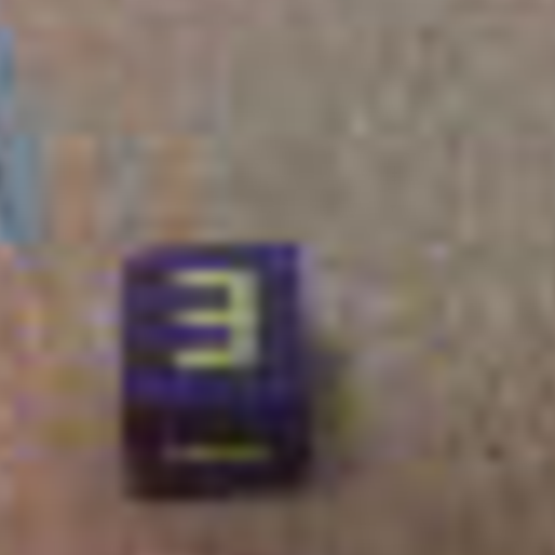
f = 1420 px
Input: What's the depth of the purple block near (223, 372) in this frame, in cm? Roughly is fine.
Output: 26
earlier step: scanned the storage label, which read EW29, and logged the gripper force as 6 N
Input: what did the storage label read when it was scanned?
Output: EW29
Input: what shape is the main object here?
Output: a cube
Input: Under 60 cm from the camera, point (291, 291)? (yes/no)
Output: Yes.
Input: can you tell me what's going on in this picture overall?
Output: a dark purple cube with yellow markings sits on a speckled brownish surface. the top face has what looks like a 3, and the side facing the camera has a single line. part of a bluish-grey thing shows at the left edge, and the whole picture is pretty blurry.
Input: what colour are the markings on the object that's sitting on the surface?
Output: yellow
